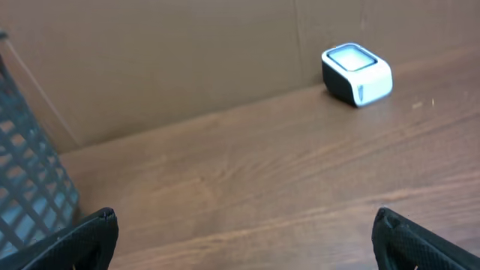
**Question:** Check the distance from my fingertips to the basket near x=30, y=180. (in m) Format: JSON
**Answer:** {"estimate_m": 0.305}

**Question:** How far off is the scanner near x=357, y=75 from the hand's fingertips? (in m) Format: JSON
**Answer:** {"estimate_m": 0.437}

